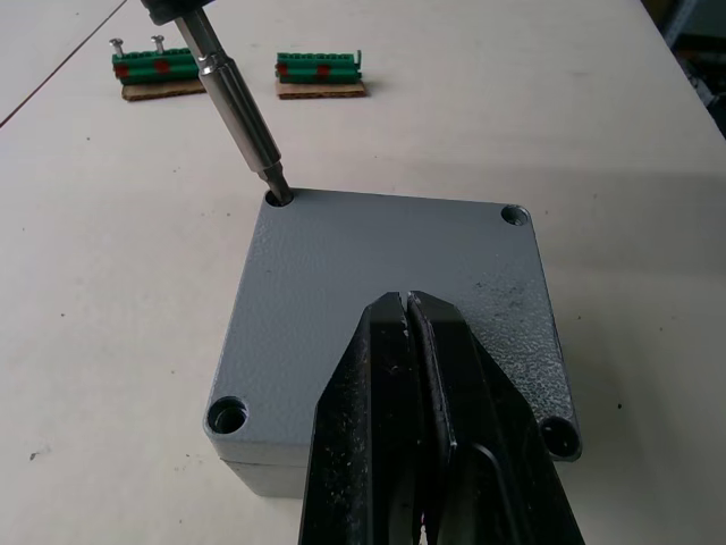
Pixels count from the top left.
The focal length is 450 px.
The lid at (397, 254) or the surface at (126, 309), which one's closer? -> the lid at (397, 254)
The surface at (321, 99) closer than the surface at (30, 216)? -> no
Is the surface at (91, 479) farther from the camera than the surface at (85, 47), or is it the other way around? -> the surface at (85, 47)
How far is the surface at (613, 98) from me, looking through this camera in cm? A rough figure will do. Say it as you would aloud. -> twenty-seven centimetres
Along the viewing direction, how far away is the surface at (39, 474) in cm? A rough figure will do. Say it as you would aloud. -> thirteen centimetres
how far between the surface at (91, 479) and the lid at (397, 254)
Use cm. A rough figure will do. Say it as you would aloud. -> eleven centimetres
